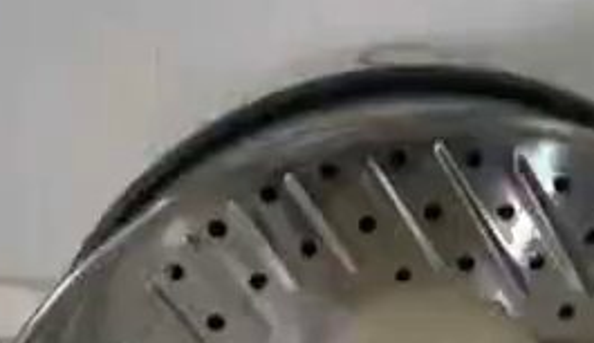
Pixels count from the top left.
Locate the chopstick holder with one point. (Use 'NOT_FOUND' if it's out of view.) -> NOT_FOUND
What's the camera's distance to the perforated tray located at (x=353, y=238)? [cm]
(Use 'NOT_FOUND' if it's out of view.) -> about 27.8 cm
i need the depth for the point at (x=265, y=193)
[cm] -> about 27.5 cm
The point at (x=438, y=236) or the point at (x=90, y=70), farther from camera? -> the point at (x=90, y=70)
